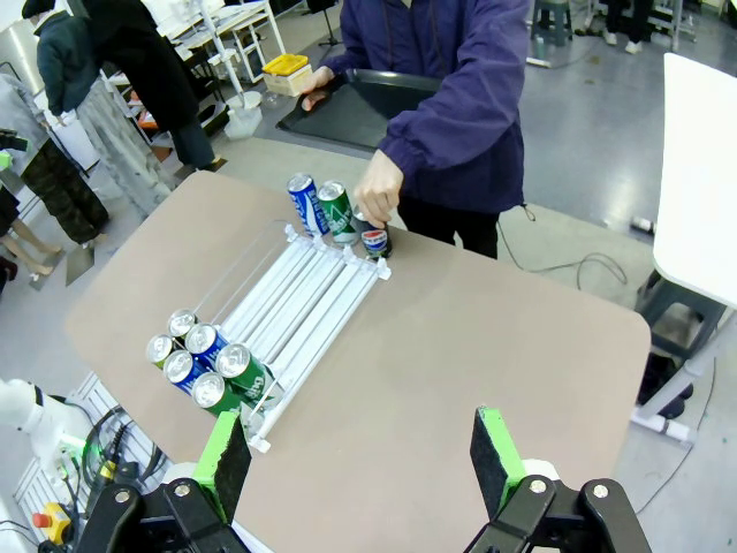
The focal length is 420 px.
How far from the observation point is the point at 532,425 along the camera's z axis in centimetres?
54.6

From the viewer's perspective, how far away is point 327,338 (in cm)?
69.3

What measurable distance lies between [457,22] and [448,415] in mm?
642

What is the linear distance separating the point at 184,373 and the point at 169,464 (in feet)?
1.14

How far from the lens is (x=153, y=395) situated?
2.309ft

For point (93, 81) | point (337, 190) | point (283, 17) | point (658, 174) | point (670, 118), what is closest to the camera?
point (337, 190)

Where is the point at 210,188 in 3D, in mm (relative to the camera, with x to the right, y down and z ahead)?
(-424, -262, 1040)

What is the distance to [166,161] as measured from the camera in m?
2.87

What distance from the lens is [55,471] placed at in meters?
0.73

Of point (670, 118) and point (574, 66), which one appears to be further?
point (574, 66)

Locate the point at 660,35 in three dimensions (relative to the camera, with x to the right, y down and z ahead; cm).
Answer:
(290.2, -251.5, 289.6)

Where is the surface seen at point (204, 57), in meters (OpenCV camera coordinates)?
(-1.283, -1.783, 2.737)

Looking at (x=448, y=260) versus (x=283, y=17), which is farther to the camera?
(x=283, y=17)

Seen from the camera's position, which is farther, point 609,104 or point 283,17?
point 283,17

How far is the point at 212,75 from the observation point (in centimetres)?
294.3

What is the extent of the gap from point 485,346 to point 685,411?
1267 millimetres

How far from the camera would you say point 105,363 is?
774 mm

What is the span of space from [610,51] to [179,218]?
141.30 inches

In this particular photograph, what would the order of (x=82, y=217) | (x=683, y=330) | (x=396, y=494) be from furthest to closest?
(x=82, y=217) → (x=683, y=330) → (x=396, y=494)

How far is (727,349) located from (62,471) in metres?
2.33

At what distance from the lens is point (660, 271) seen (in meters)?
0.65

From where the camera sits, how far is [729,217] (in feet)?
2.18

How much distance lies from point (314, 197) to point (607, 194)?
1.76 m
